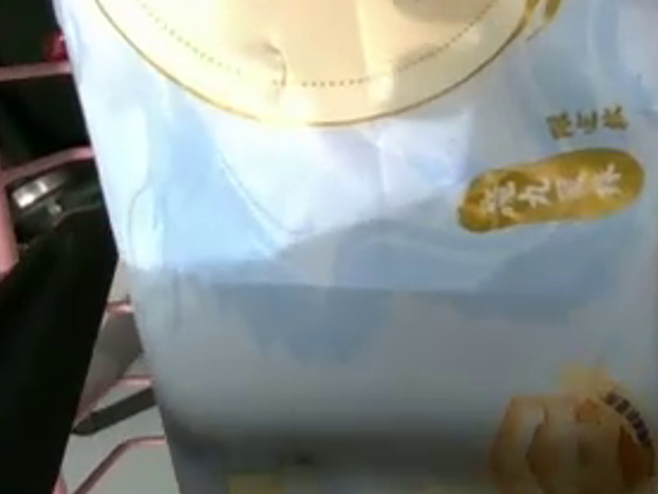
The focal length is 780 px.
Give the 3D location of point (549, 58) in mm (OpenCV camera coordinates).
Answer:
(25, -21, 90)

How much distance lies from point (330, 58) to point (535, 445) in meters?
0.05

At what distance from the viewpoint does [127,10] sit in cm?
9.3

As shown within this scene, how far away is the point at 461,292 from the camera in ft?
0.32

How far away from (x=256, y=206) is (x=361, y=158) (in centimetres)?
1.4

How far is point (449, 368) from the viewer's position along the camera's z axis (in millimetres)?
99

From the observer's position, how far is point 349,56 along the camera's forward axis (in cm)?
9.1

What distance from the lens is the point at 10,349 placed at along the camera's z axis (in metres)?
0.09

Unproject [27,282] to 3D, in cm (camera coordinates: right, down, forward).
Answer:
(-3.9, 0.5, 10.3)

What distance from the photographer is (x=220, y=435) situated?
0.11 m

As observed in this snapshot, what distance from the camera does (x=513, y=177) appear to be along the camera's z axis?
0.09 m

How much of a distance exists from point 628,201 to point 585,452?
3.3 centimetres

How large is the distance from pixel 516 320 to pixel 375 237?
0.02 meters

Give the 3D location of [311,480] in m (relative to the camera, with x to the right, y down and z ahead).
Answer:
(-0.003, 0.031, 0.106)

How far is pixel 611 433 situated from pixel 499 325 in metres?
0.02

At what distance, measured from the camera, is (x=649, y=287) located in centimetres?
9.4

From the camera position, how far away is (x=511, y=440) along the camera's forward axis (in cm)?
10.1

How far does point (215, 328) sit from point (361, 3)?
44 millimetres
